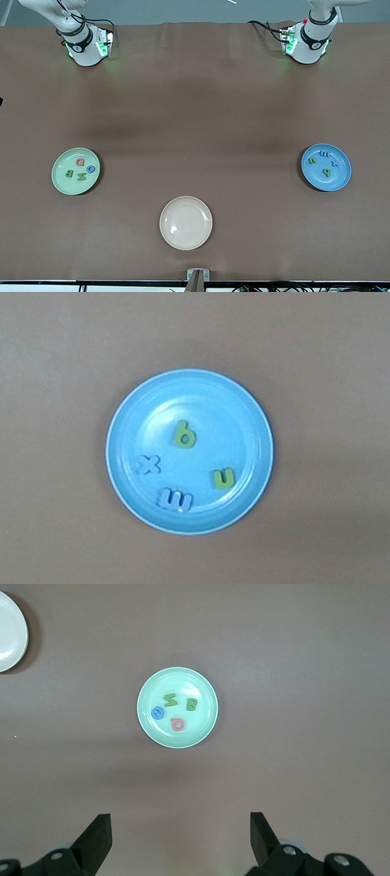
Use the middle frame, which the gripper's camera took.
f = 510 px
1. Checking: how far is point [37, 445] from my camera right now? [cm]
63.4cm
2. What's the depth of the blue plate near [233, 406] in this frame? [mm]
624mm
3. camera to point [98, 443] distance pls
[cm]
63.4cm
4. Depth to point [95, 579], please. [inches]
25.4in
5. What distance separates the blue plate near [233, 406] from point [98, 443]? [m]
0.173m
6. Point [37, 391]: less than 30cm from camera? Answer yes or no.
No
